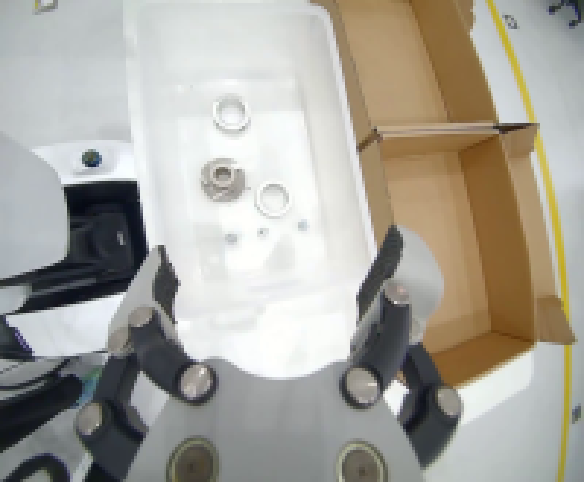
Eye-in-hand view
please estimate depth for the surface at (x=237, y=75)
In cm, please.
29.9 cm.
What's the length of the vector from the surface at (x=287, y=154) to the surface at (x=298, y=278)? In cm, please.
17.0 cm.
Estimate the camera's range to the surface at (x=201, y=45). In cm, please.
29.4 cm.
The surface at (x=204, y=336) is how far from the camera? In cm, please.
27.3 cm.
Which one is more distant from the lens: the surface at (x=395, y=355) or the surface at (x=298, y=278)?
The surface at (x=298, y=278).
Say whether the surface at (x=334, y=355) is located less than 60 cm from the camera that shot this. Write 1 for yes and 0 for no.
1
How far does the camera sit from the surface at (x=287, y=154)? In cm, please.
30.2 cm.
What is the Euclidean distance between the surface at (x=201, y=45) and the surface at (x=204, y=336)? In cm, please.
39.3 cm.
